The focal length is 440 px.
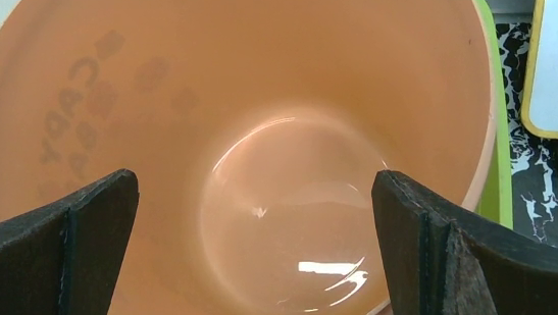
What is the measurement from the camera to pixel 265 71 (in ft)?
1.218

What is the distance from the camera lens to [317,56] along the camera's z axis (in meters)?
0.345

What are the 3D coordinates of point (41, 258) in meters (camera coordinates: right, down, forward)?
(-0.046, 0.020, 0.087)

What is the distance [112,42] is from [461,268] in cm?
25.2

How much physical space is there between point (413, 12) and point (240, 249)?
25.8 centimetres

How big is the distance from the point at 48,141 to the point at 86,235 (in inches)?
6.57

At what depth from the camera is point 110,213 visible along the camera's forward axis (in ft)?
0.407

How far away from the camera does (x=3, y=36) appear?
215 millimetres

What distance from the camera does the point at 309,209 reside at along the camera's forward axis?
0.398 meters

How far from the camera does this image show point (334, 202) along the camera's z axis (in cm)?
39.6

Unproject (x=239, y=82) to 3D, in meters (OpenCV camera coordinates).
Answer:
(-0.034, -0.065, 0.375)

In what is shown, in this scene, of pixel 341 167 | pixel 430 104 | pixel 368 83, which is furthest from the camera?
pixel 341 167

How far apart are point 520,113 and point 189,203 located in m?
0.296

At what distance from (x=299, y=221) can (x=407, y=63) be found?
18.7 centimetres

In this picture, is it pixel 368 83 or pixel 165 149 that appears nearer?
pixel 368 83

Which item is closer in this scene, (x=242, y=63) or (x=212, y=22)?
(x=212, y=22)

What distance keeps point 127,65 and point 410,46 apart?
0.600 feet

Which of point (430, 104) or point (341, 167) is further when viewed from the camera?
point (341, 167)

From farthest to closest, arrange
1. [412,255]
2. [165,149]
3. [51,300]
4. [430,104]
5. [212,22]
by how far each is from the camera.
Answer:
[165,149] → [212,22] → [430,104] → [412,255] → [51,300]

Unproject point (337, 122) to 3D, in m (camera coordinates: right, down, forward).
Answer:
(0.054, -0.033, 0.414)

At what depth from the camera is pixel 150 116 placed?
334 millimetres

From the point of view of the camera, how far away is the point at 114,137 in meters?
0.305

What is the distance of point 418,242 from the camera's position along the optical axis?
10.7 cm
